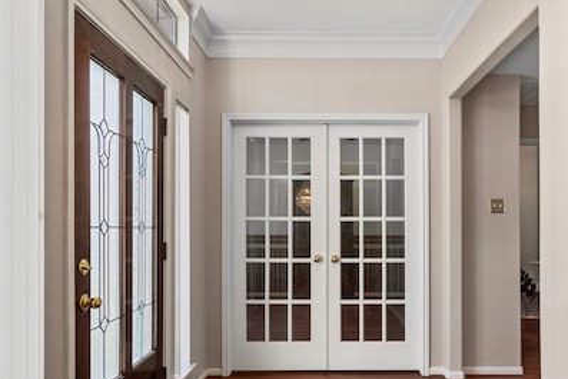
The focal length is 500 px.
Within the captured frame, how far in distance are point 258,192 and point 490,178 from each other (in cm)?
182

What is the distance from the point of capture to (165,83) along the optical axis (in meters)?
2.92

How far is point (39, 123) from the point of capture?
166cm

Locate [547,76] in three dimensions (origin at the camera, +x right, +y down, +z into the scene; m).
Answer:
(1.08, -0.46, 1.98)

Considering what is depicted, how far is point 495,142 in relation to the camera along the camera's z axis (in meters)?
3.78

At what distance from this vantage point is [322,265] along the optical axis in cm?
386

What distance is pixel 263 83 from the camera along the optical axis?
3.88m

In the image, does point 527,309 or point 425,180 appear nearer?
point 425,180

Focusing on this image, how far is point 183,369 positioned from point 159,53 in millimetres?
1956

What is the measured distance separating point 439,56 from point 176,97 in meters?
2.00

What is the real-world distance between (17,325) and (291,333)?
8.34 ft

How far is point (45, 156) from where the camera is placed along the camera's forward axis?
66.1 inches

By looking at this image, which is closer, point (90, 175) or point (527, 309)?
point (90, 175)

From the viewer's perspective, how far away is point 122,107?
2.37 meters

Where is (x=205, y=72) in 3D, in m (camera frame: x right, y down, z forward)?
(-0.58, -0.88, 3.88)

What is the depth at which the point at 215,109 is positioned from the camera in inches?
154

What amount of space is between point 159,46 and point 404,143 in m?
1.97

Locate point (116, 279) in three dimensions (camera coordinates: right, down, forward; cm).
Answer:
(-74, 41, 228)

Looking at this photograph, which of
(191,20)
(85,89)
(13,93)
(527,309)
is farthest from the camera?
(527,309)

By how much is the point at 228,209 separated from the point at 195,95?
0.87 metres

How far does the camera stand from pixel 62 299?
175 cm

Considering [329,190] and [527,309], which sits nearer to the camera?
[329,190]

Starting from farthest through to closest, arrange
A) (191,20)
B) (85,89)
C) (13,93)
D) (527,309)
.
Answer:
(527,309) > (191,20) > (85,89) > (13,93)
